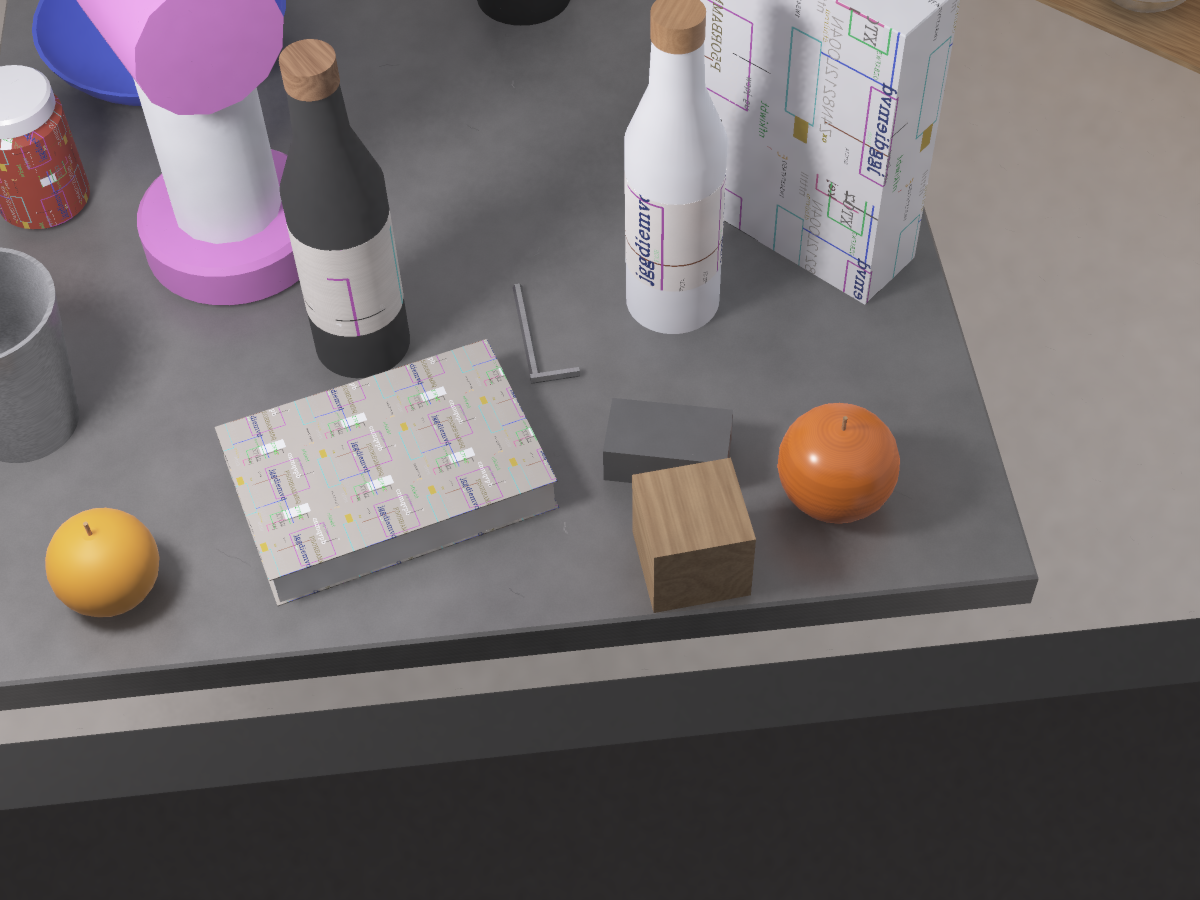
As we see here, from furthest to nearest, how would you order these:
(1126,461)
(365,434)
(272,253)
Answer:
(1126,461), (272,253), (365,434)

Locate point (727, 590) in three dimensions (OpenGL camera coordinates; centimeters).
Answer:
(7.2, -7.9, -98.6)

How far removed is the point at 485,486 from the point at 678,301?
179 mm

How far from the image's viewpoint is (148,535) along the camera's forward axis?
98.0 cm

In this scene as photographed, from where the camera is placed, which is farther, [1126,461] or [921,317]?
[1126,461]

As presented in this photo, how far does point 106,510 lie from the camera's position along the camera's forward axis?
3.207 ft

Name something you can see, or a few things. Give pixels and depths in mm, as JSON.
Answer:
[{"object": "book", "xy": [385, 470], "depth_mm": 1019}, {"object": "cube", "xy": [693, 535], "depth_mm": 952}]

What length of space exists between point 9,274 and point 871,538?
1.730ft

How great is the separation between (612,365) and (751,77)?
0.195 meters

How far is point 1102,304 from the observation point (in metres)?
2.178

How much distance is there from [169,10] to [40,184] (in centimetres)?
24.0

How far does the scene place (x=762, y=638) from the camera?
6.234 feet

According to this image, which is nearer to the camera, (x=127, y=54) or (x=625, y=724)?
(x=625, y=724)

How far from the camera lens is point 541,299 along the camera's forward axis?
44.61 inches

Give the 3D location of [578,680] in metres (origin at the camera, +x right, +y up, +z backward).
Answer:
(-0.023, -0.246, -1.873)

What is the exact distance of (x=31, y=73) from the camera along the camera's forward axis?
1128mm

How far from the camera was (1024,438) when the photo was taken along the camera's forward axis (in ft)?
6.743

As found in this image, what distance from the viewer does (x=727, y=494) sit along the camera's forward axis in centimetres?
96.8
